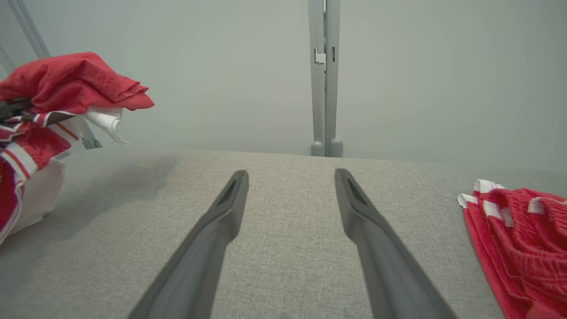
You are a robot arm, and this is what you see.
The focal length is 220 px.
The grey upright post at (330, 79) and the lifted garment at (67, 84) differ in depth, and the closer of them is the lifted garment.
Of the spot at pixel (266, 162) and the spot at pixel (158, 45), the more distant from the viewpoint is the spot at pixel (158, 45).
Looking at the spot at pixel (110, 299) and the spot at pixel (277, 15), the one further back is the spot at pixel (277, 15).
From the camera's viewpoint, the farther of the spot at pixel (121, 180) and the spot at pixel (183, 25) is the spot at pixel (183, 25).
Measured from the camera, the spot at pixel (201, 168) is 36.3 cm away.
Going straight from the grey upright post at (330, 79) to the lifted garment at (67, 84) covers 52.4 cm.
